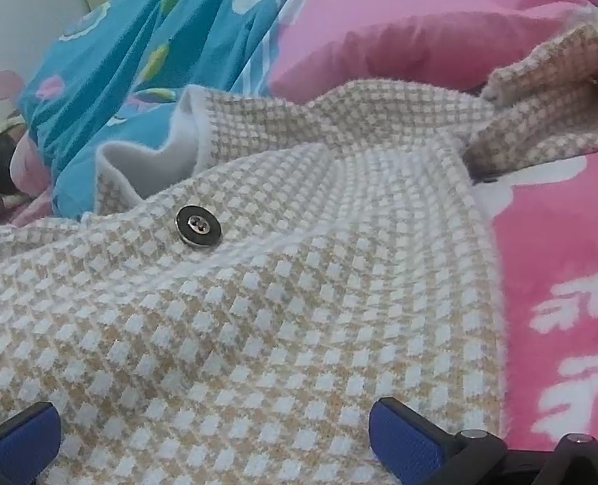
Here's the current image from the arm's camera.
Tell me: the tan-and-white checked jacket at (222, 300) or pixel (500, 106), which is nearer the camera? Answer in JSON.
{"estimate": "tan-and-white checked jacket at (222, 300)"}
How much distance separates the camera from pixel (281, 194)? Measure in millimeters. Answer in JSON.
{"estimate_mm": 320}
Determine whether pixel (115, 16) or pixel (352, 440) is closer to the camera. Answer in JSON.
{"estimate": "pixel (352, 440)"}
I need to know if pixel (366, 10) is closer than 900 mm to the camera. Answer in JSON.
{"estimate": true}
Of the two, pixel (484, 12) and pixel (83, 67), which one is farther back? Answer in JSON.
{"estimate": "pixel (83, 67)"}
